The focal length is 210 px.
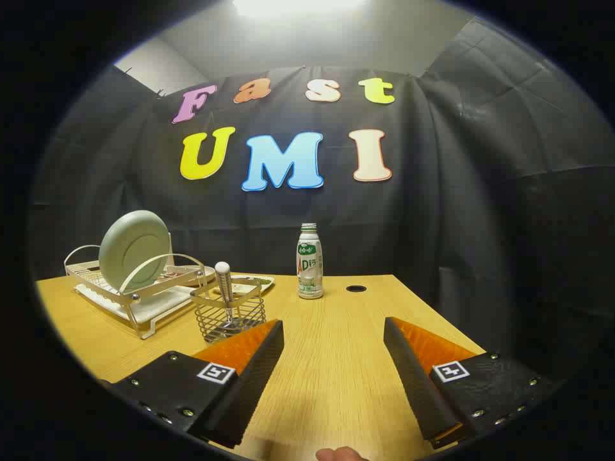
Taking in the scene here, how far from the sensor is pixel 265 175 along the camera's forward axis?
0.847 meters

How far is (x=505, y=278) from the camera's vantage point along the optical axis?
416mm

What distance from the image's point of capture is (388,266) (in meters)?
0.784

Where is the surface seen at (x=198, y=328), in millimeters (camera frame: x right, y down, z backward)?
(-197, 188, -292)

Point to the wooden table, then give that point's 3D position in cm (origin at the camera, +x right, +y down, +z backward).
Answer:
(332, 358), at (2.5, 18.6, -21.8)

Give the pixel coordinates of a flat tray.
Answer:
(252, 282)

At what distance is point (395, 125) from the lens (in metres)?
0.797

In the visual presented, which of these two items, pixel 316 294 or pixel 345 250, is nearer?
pixel 316 294

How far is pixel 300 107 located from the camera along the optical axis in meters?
0.855

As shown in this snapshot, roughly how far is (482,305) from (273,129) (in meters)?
1.177

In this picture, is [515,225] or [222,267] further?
[515,225]

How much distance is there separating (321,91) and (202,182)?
0.775 m

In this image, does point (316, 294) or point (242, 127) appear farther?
point (242, 127)

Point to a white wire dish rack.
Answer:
(133, 296)

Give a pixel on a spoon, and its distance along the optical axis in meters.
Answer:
[223,282], 0.184 meters

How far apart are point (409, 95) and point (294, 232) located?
1012mm

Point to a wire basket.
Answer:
(229, 315)

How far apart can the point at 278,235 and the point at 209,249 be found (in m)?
0.323

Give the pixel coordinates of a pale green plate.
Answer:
(134, 250)

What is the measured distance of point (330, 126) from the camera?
0.840 m

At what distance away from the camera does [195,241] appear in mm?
850

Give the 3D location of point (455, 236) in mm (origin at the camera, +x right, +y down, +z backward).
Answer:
(544, 21, -641)

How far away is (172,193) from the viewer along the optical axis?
86.3cm
